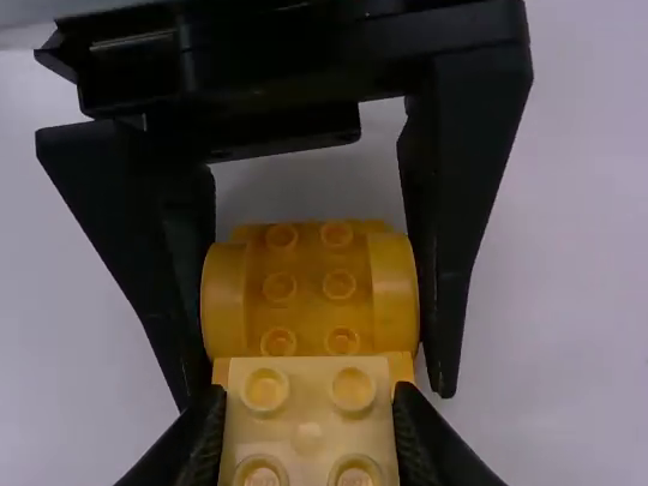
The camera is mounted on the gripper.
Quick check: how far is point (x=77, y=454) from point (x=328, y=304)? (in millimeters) approx 82 millimeters
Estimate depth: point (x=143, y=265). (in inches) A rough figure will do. It's about 4 inches away.
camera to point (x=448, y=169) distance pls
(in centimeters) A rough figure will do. About 10 centimeters.
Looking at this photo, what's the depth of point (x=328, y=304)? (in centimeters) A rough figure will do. It's roughly 12 centimeters from the lens.
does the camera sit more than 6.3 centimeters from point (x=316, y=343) Yes
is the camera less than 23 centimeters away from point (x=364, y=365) Yes
